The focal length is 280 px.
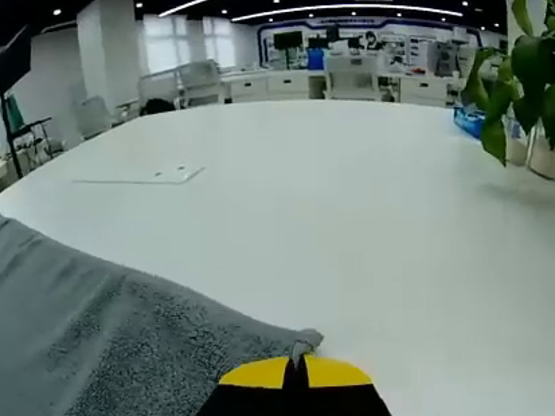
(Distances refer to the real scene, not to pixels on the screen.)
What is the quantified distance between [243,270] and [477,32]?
23.921 ft

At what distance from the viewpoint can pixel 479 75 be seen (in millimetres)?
253

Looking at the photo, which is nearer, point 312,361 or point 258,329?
point 312,361

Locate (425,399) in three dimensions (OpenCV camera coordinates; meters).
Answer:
(0.068, 0.087, 0.096)

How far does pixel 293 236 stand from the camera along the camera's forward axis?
219 mm

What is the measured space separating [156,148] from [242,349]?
489 mm

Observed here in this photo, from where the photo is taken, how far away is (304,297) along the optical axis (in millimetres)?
165

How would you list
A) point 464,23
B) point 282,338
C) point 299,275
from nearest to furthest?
1. point 282,338
2. point 299,275
3. point 464,23

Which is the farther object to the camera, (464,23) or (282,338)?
(464,23)

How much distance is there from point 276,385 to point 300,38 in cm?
578.6

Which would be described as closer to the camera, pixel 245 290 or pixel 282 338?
pixel 282 338

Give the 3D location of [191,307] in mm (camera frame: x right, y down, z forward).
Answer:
(-50, 57, 152)

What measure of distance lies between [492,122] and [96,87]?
474.2 cm

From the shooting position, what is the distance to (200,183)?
13.13 inches

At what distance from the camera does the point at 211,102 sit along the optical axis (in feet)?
8.84

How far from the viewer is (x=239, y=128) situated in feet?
1.85

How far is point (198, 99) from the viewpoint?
2.71m

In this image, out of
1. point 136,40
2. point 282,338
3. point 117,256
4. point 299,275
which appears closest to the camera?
point 282,338

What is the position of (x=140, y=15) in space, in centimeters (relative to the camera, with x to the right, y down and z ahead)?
(-266.0, -379.1, 409.5)

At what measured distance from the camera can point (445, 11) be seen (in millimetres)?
4227

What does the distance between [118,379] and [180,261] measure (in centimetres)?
10.7

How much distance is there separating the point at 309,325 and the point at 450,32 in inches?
276.86

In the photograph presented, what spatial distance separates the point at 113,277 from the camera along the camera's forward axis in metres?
0.18
